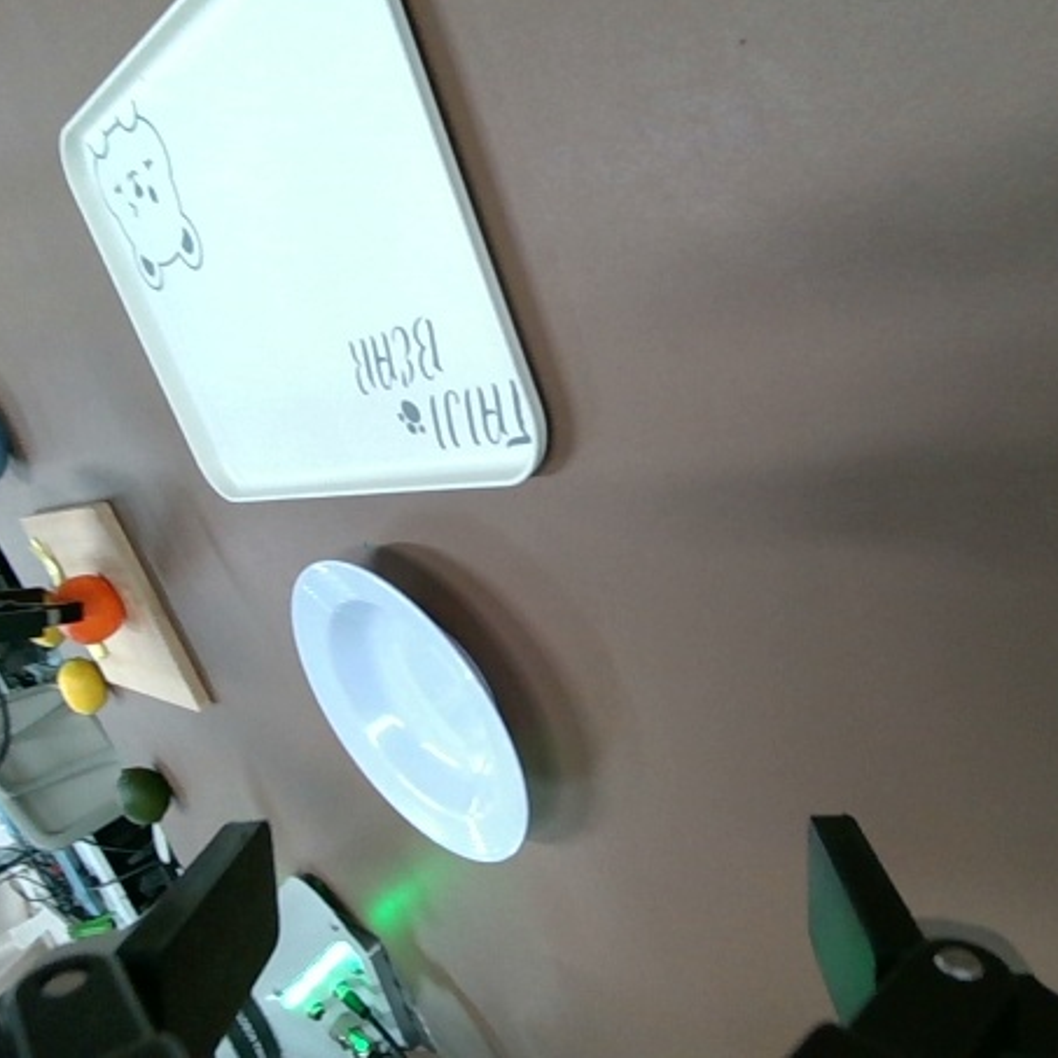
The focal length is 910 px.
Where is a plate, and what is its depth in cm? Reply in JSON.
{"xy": [412, 708], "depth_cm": 62.1}
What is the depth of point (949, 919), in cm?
37.9
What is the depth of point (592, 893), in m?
0.58
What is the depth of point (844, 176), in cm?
27.6
